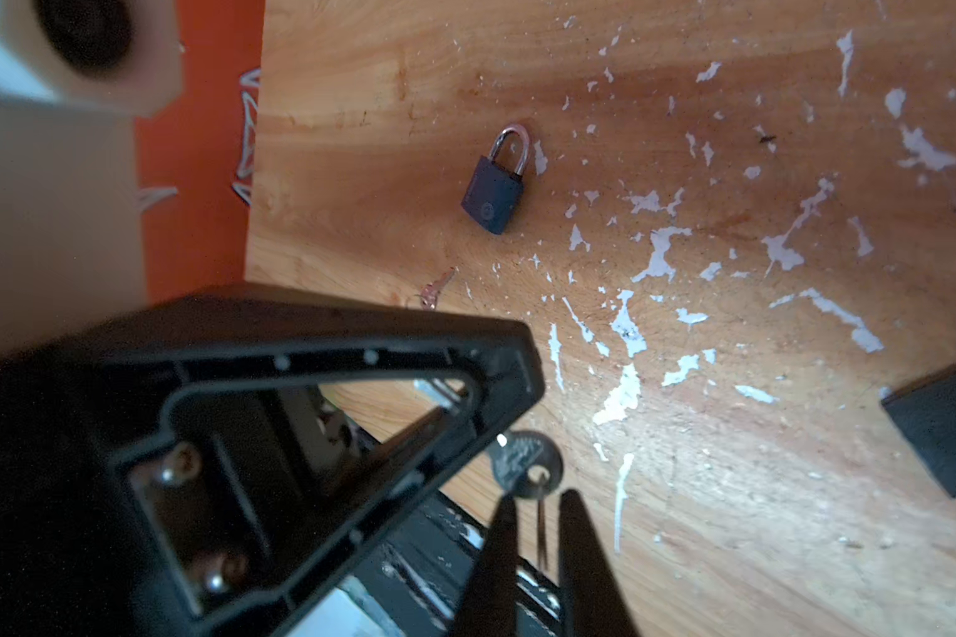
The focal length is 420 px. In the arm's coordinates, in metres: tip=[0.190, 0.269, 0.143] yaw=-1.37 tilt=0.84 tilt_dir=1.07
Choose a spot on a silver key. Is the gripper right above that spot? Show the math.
Silver key: at (529, 462)
Going straight down, the gripper lands at: (717, 397)
Error right in the image ≈ 0.001 m
Error up in the image ≈ 0.012 m, after correcting for the viewing angle (in raw pixels, the point is below the landing spot)
Image right, in the arm's axes = (cos(yaw), sin(yaw)) = (cos(-1.37), sin(-1.37)) = (0.199, -0.980)
Image up, in the arm's axes = (-sin(yaw), cos(yaw)) = (0.980, 0.199)
Move = error right * image right + error up * image up = 0.001 * (0.199, -0.980) + 0.012 * (0.980, 0.199) = (0.012, 0.001) m
Target = tip + move = (0.190, 0.269) + (0.012, 0.001) = (0.202, 0.270) m
Distance to move = sqrt(0.012^2 + 0.001^2) = 0.012 m
Lined up (within 0.02 m)? 0.012 < 0.02, so yes
